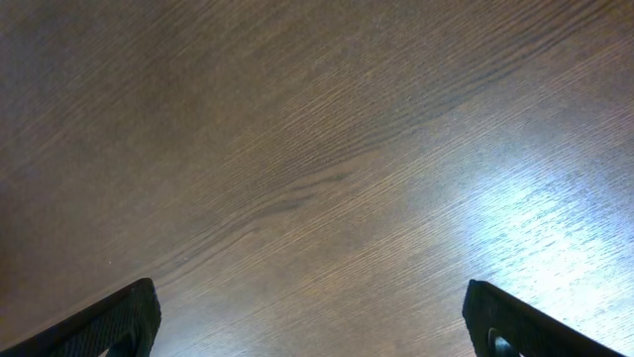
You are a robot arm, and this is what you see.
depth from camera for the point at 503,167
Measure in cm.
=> The depth is 27.8 centimetres.
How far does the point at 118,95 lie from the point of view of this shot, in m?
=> The point at 118,95 sits about 0.293 metres away.
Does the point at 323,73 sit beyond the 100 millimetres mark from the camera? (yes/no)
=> yes
